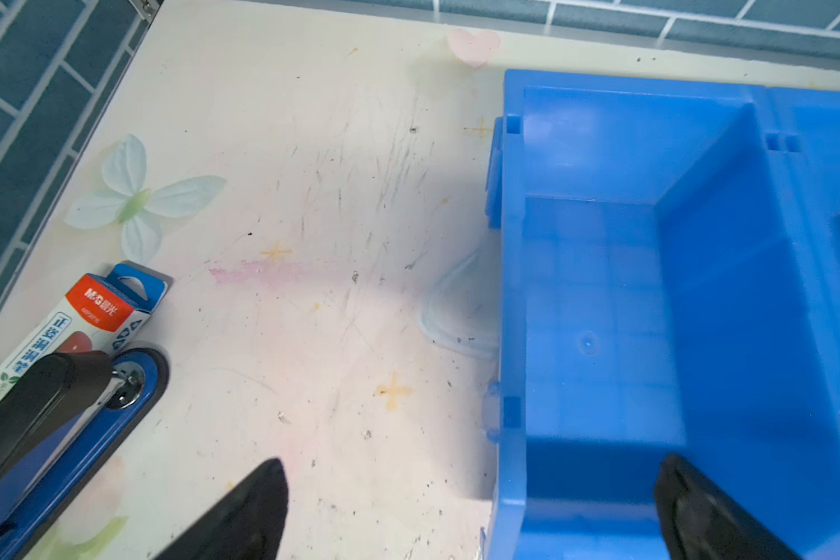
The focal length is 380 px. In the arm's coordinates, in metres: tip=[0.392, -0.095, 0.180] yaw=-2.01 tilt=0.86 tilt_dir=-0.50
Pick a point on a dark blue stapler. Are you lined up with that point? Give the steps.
Dark blue stapler: pixel (43, 411)
Where the gripper would land if lowered straight down: (452, 431)
Gap right in the picture ≈ -0.218 m
Gap up in the picture ≈ 0.012 m
Picture right, in the arm's axes = (cos(yaw), sin(yaw)) = (cos(-2.01), sin(-2.01)) = (-0.425, -0.905)
Picture up, in the arm's axes = (-sin(yaw), cos(yaw)) = (0.905, -0.425)
Move = gap right × picture right + gap up × picture up = -0.218 × (-0.425, -0.905) + 0.012 × (0.905, -0.425) = (0.104, 0.192) m
New position = tip + move = (0.392, -0.095) + (0.104, 0.192) = (0.496, 0.097) m
Distance to move = √(0.104² + 0.192²) = 0.218 m
Lined up (within 0.02 m)? 0.218 ≥ 0.02, so no
